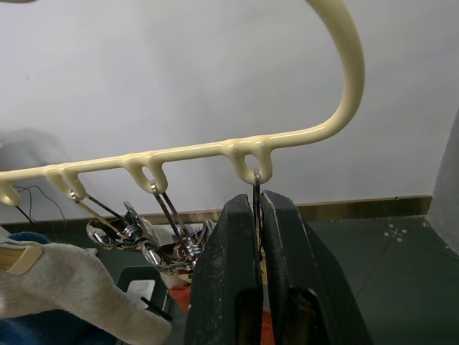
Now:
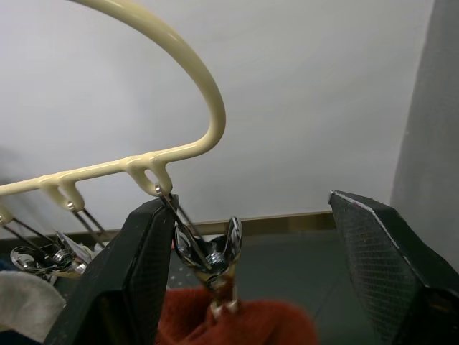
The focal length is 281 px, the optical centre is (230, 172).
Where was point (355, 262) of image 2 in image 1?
on the gripper
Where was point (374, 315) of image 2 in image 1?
on the gripper
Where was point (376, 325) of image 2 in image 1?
on the gripper
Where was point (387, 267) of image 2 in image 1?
on the gripper
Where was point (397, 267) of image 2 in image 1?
on the gripper
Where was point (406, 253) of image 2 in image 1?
on the gripper
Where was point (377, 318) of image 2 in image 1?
on the gripper
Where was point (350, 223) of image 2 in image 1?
on the gripper
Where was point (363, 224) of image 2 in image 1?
on the gripper
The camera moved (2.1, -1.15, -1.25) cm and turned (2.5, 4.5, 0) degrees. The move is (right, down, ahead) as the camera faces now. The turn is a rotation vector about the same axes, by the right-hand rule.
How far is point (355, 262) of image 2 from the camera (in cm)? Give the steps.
In image 1: it moves with the camera, so can't triangulate
Depth ≈ 8.5 cm
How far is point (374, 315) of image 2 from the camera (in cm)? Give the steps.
In image 1: it moves with the camera, so can't triangulate
Depth ≈ 7.4 cm
